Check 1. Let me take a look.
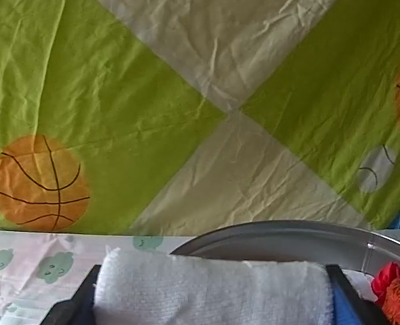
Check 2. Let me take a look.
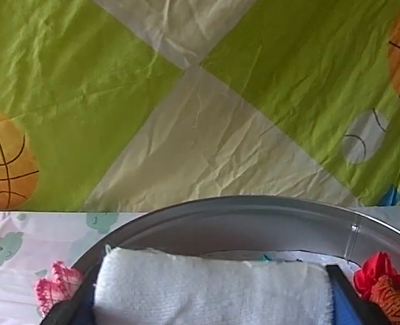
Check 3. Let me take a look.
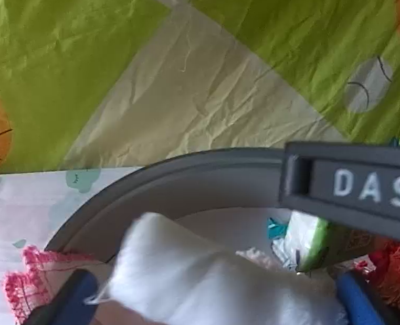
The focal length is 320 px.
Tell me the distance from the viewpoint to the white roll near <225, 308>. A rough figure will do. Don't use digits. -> Nine centimetres.
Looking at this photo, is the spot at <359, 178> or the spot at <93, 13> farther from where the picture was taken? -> The spot at <93, 13>.
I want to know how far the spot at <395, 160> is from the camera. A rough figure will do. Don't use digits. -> Six centimetres.
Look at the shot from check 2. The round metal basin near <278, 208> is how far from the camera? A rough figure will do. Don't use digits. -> Twenty-eight centimetres.
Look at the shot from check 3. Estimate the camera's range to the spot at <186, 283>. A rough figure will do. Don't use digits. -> Nine centimetres.
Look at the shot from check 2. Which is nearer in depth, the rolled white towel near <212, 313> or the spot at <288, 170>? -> The rolled white towel near <212, 313>.
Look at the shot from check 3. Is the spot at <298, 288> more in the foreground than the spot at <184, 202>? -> Yes.
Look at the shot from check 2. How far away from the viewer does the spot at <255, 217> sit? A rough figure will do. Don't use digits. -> Twenty-eight centimetres.
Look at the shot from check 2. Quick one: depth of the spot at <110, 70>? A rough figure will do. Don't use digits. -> Thirty centimetres.
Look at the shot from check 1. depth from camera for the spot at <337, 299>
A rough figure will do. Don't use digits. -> Nine centimetres.
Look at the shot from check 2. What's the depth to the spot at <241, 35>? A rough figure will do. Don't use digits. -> Thirty centimetres.
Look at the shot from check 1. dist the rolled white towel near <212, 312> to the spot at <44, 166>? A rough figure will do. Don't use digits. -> Thirty-five centimetres.
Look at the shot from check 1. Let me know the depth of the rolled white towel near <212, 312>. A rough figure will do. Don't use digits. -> Nine centimetres.
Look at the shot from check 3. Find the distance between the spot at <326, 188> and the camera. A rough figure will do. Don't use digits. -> Eight centimetres.
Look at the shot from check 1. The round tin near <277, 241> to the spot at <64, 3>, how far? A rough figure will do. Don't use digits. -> Thirty-six centimetres.
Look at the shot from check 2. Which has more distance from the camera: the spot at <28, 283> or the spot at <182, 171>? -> The spot at <182, 171>.
